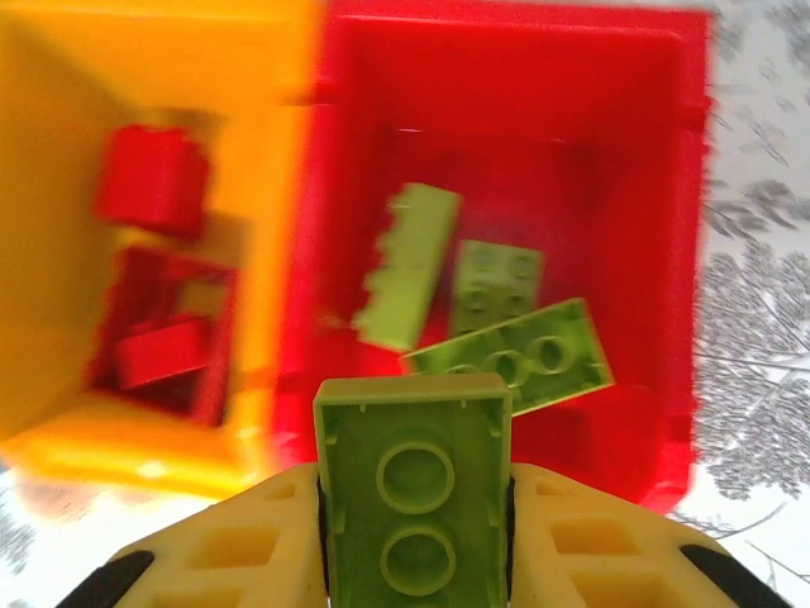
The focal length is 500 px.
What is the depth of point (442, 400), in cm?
8.0
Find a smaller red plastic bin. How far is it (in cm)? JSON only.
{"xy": [558, 114], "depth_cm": 19.7}
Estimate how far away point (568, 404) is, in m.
0.21
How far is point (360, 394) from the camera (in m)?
0.08
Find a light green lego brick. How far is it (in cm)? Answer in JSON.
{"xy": [400, 285], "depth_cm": 18.9}
